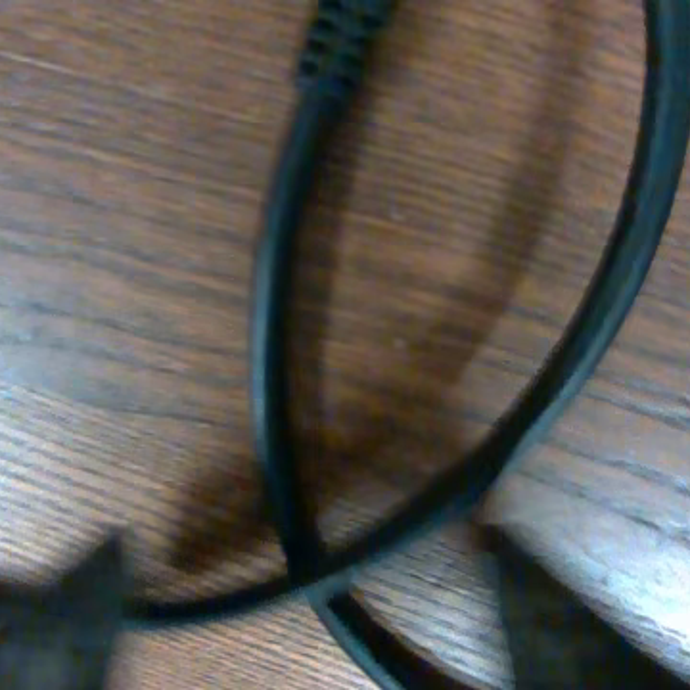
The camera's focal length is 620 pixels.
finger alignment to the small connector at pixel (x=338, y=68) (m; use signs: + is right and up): 0.00, 0.07
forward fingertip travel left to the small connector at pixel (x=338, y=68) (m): 0.02
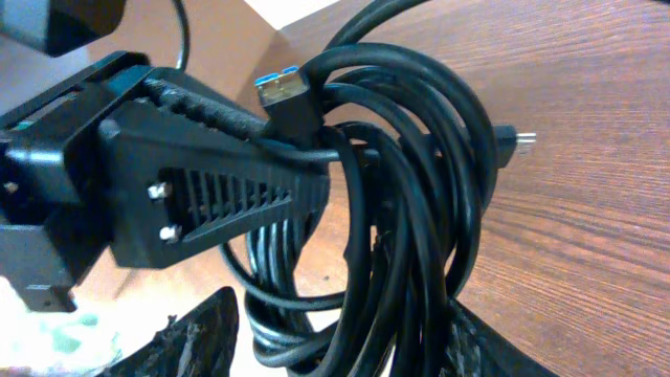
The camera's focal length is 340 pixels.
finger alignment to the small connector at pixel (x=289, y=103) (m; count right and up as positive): -0.01, 0.05
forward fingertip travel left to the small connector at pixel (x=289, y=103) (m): 0.04
